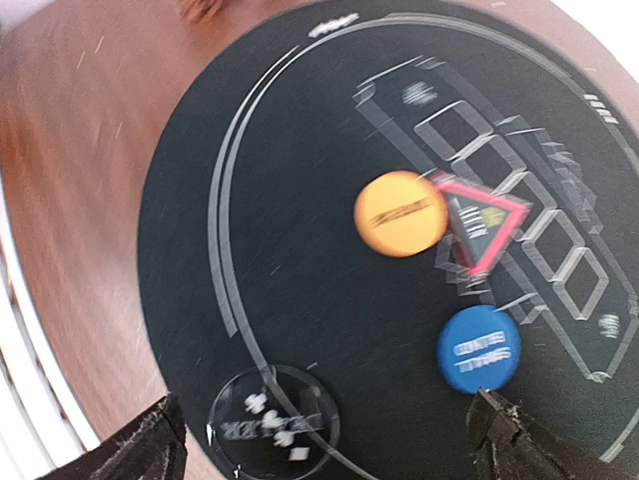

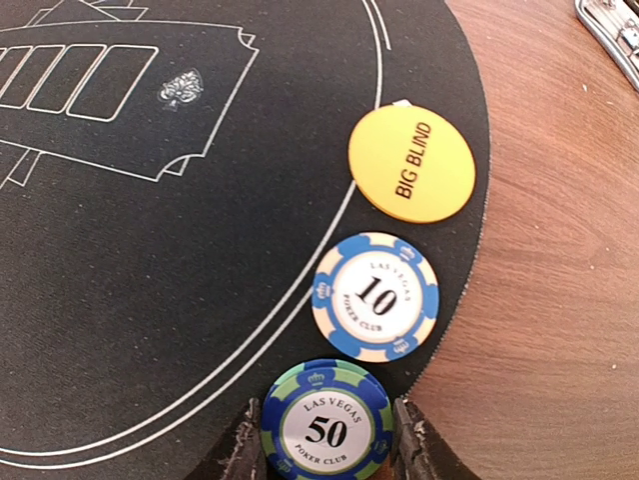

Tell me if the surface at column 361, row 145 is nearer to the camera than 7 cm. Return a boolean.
False
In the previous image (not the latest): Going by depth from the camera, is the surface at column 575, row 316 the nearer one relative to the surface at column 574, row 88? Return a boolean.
True
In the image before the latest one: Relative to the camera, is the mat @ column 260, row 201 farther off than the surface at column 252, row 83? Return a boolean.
False
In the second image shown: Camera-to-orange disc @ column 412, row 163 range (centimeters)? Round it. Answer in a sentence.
The orange disc @ column 412, row 163 is at a depth of 12 cm.
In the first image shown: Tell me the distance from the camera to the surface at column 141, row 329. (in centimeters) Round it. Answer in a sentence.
The camera's distance to the surface at column 141, row 329 comes out to 16 cm.
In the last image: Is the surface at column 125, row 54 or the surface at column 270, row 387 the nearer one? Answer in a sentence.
Looking at the surface at column 125, row 54 and the surface at column 270, row 387, the camera sits closer to the surface at column 270, row 387.
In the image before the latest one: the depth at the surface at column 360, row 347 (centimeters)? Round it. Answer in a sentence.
Along the camera's viewing axis, the surface at column 360, row 347 is 16 cm out.
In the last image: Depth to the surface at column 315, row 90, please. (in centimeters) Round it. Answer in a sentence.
The surface at column 315, row 90 is at a depth of 13 cm.
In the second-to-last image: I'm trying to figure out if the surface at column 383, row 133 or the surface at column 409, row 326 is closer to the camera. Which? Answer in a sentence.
Looking at the surface at column 383, row 133 and the surface at column 409, row 326, the camera sits closer to the surface at column 409, row 326.
